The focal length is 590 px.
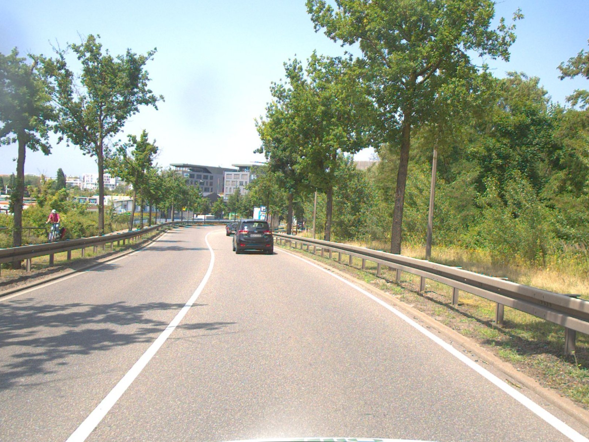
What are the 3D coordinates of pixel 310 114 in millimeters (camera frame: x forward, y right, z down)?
(28478, 768, -4865)

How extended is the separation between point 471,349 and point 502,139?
3646 centimetres

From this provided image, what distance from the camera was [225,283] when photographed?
1450cm

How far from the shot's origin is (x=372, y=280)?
14.6 meters

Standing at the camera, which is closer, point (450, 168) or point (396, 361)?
point (396, 361)

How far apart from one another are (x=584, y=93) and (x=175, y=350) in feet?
102

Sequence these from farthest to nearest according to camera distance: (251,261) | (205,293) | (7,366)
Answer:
1. (251,261)
2. (205,293)
3. (7,366)

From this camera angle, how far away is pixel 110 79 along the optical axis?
91.6ft

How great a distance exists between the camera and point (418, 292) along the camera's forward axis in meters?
12.4

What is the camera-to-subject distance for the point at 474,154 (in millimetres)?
41261

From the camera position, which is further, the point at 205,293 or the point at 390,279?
the point at 390,279

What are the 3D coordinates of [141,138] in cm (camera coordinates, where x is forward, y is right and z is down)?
(3993, -1025, -526)

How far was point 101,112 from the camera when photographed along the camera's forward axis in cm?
2814

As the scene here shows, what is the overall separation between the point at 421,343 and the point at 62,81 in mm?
23893

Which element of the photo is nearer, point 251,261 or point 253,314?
point 253,314

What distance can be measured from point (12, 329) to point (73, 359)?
224 centimetres

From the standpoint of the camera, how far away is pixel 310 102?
2722cm

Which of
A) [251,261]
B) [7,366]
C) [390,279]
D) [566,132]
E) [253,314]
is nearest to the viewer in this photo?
[7,366]

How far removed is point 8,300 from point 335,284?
7.14 m

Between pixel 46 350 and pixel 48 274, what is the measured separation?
8.86 meters

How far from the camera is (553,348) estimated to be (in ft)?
22.4

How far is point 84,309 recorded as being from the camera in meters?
10.3

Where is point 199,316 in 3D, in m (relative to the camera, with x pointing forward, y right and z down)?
(9.53, -1.51, 1.45)
